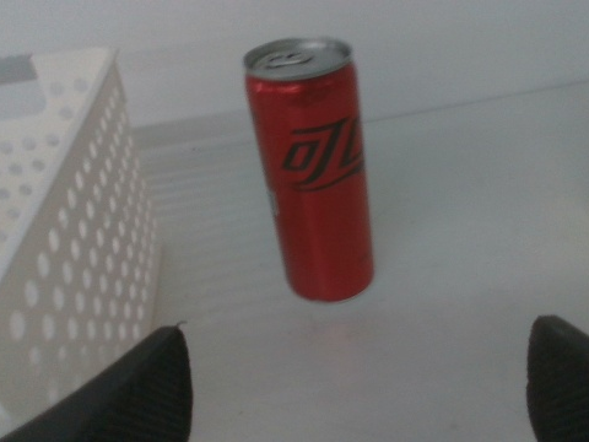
Input: Given the gripper's current pointing direction, how far ahead of the fingertips is the dustbin? Roughly is fine.
Output: 79 mm
Input: To get my fingers lined up with the red soda can, which way and how far do I move sideways? Roughly is fine.
Output: 17 mm to the left
Input: Depth reading at the red soda can? Roughly is fine.
Output: 274 mm
